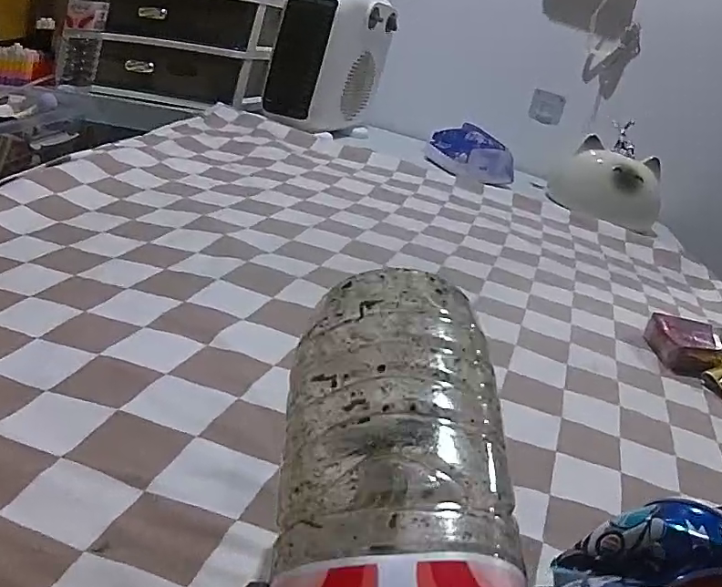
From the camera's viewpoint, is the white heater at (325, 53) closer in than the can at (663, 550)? no
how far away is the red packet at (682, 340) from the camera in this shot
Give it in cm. 51.2 cm
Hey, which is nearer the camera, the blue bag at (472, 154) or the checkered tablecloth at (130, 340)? the checkered tablecloth
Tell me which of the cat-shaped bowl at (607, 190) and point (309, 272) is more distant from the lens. the cat-shaped bowl at (607, 190)
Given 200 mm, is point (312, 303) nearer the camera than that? no
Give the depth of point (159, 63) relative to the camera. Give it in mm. 1047 mm
